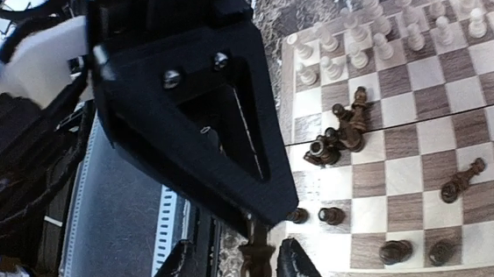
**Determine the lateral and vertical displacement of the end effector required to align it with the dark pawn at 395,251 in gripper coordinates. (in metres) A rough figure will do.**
0.10 metres right, 0.07 metres down.

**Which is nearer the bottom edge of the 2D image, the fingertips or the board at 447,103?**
The fingertips.

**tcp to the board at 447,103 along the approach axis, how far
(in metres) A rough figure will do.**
0.12 metres.

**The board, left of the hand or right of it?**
Right.

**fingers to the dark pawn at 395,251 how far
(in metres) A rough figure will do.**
0.13 metres.

